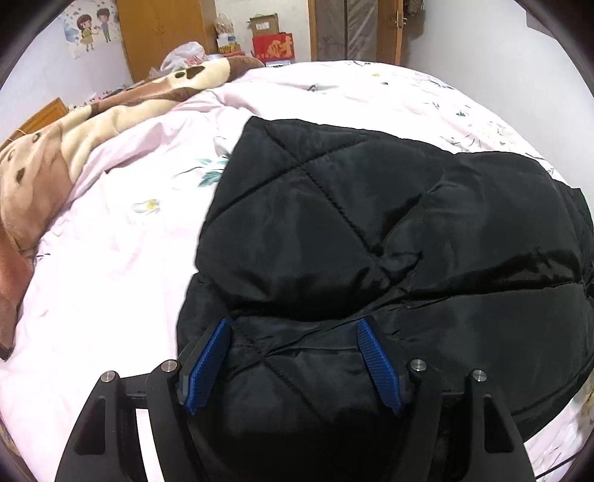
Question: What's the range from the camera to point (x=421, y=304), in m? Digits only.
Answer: 0.113

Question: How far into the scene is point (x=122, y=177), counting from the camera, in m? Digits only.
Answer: 0.339

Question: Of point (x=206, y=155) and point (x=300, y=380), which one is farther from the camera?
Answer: point (x=206, y=155)

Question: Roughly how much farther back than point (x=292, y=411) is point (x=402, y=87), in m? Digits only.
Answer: 0.414

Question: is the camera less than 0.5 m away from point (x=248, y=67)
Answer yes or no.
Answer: no

